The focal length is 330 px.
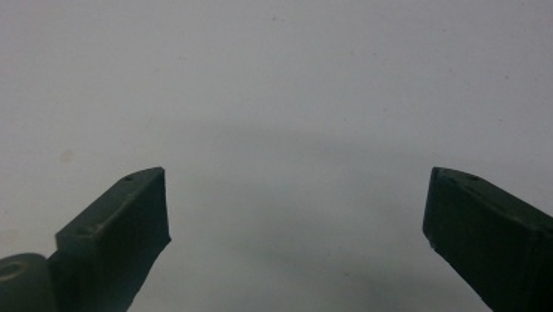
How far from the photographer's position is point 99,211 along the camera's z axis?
7.0 centimetres

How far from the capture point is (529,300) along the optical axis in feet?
0.22

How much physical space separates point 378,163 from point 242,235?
69mm

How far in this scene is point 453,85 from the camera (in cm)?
16.8

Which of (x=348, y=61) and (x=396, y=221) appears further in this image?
(x=348, y=61)

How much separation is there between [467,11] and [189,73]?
0.17 m

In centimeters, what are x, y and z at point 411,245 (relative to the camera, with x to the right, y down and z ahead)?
(5.4, 3.6, 13.0)

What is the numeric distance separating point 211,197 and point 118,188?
2.63 inches

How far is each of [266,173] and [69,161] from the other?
0.10 m

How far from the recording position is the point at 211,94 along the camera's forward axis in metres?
0.17

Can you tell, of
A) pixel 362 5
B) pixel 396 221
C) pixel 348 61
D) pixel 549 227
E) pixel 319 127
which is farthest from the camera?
pixel 362 5

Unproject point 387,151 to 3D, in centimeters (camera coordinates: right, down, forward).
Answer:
(5.1, -0.2, 15.1)

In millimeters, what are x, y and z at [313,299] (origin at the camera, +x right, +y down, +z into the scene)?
(14, 54, 122)

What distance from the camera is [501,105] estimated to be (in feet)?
0.53

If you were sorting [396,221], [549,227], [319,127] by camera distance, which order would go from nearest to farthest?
[549,227] < [396,221] < [319,127]

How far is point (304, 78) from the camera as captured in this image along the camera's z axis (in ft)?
0.58

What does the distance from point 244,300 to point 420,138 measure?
10.6 cm

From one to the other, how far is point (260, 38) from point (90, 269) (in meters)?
0.16

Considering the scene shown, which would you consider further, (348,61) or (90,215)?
(348,61)

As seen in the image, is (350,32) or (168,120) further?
(350,32)

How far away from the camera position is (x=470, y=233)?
81mm

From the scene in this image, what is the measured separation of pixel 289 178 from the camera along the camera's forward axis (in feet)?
0.48

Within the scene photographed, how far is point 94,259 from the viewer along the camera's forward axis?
0.06m
